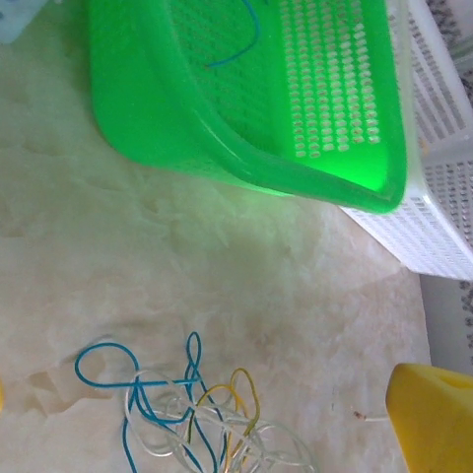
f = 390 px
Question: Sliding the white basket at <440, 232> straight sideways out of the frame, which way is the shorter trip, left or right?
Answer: Right

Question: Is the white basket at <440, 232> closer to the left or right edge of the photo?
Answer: Right

